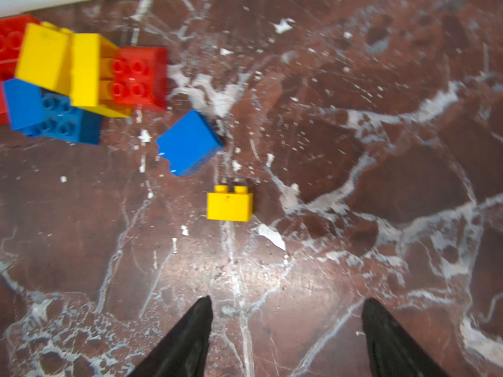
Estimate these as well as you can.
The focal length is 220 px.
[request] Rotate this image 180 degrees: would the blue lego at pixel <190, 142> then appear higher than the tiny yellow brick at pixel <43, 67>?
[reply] yes
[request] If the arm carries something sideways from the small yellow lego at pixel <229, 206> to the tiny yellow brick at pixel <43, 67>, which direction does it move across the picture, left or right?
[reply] left
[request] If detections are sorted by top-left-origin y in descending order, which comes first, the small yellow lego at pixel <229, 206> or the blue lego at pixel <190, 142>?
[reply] the small yellow lego
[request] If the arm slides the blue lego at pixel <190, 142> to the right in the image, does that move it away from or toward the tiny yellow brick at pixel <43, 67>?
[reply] away from
